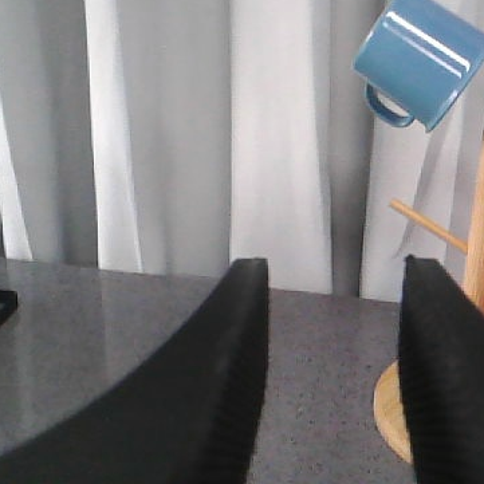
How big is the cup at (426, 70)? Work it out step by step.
Real size: about 6.7 cm
Endpoints: (370, 33), (461, 93)
Size in the image = sqrt((461 - 370)^2 + (93 - 33)^2) = 109 px
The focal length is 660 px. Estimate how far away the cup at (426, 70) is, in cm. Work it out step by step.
Distance = focal length * real size / size in the image = 660 * 6.7 / 109 = 40.6 cm
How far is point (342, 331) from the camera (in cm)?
59.2
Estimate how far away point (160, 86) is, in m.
0.63
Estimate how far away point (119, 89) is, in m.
0.60
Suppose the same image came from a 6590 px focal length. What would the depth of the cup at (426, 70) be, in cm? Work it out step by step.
Distance = focal length * real size / size in the image = 6590 * 6.7 / 109 = 405.1 cm
